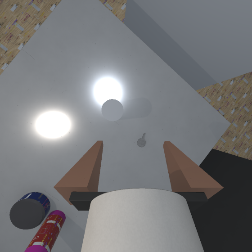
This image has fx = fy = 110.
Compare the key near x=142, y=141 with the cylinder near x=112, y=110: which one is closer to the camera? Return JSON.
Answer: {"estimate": "cylinder"}
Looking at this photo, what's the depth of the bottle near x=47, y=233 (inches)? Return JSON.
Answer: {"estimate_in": 10.8}
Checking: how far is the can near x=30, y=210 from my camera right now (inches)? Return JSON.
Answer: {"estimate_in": 11.7}
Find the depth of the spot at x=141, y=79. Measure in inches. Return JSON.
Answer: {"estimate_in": 13.5}
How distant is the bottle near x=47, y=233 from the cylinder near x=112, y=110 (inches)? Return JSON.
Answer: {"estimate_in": 13.0}
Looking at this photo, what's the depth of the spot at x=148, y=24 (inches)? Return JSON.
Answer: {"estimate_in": 24.2}
